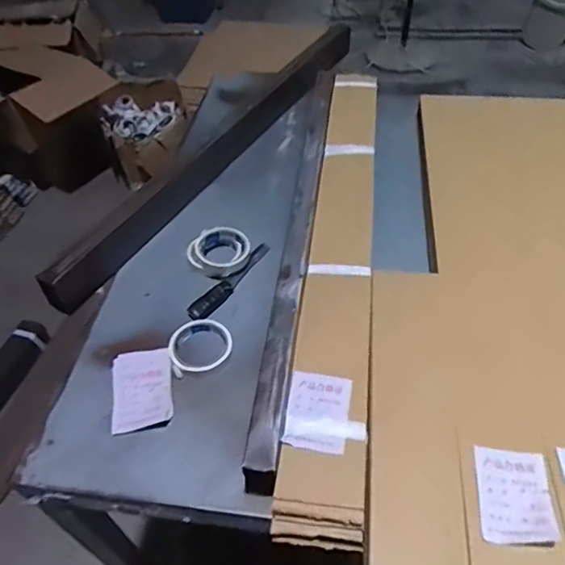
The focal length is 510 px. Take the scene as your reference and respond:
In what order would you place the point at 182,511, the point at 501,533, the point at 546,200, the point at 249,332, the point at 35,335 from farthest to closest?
the point at 35,335 > the point at 546,200 > the point at 249,332 > the point at 182,511 > the point at 501,533

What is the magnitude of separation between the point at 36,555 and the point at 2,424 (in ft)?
1.43

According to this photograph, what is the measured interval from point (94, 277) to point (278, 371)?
1.298ft

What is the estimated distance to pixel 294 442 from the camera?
24.04 inches

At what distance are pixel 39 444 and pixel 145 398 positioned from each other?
14.4 cm

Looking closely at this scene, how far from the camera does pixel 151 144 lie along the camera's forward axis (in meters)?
2.52

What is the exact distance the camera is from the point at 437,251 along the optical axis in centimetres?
82.9

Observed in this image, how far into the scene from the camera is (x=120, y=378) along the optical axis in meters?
0.75

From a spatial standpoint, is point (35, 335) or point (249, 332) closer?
point (249, 332)

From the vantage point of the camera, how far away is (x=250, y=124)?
1167 millimetres

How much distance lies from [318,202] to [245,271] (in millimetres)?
178

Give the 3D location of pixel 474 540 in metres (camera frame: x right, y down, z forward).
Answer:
(0.202, 0.271, 0.540)

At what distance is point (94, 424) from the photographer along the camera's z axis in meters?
0.70

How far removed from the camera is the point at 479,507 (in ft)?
1.82

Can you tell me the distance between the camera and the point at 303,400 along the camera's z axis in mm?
651

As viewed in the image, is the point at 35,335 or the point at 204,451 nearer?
the point at 204,451

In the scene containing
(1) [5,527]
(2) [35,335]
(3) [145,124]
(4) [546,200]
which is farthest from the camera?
(3) [145,124]

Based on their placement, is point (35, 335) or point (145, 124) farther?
point (145, 124)

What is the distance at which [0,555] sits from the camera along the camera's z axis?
135.2 cm

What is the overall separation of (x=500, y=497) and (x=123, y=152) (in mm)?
2334

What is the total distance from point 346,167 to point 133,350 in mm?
515

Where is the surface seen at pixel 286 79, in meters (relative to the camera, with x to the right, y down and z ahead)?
(0.009, -0.501, 1.267)

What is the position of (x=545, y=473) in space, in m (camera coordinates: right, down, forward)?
(0.294, 0.214, 0.575)
